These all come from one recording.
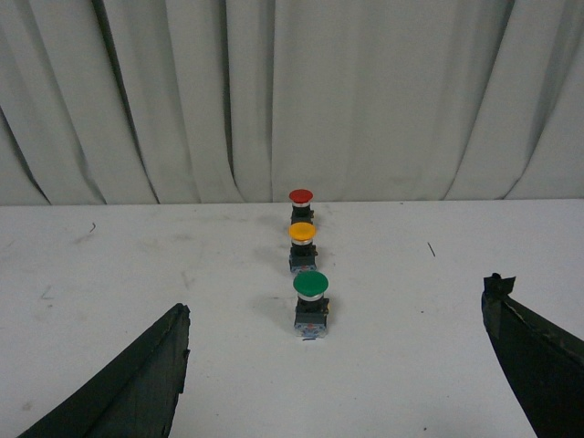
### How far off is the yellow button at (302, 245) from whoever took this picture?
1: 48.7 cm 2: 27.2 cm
1

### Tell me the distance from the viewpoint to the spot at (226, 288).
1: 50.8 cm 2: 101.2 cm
1

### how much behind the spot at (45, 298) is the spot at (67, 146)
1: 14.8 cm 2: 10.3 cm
1

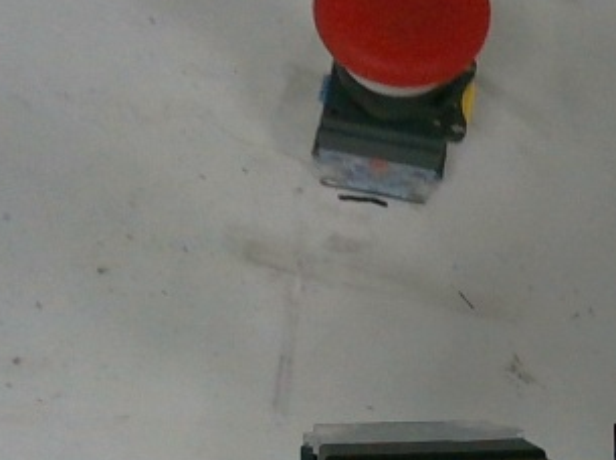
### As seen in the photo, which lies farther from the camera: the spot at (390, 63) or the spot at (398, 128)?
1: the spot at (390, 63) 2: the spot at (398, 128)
2

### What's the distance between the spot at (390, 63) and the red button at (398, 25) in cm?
0.9 cm.

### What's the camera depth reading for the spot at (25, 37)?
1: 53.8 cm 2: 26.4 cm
2

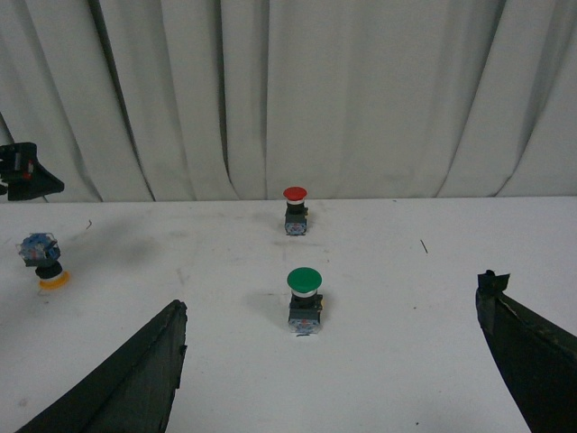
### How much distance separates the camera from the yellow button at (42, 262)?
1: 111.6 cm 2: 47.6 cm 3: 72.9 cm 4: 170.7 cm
2

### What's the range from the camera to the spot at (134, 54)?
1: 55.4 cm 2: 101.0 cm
1

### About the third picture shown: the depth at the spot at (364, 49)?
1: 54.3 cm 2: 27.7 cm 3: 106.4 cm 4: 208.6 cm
1

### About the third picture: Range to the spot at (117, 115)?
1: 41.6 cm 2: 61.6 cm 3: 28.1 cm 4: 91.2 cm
2

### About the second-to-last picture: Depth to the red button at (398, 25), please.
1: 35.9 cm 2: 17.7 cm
2

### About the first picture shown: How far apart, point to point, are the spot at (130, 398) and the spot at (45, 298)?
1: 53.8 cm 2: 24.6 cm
1

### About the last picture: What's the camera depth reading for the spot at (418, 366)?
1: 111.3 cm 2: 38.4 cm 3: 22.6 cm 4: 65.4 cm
2

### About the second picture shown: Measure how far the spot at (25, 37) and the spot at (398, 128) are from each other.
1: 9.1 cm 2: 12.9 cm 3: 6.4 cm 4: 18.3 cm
2

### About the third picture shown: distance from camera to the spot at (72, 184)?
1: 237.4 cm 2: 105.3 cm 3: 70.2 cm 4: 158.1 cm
3

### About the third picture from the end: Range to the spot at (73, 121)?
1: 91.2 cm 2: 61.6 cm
2

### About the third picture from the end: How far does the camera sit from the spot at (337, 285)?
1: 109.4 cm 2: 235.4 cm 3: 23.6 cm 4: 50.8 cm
4

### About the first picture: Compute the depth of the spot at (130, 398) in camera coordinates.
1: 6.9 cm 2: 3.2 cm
1

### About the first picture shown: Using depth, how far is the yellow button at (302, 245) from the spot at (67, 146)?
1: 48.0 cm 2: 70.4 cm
1

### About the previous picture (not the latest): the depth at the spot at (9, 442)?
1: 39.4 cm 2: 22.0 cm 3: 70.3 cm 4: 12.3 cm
2

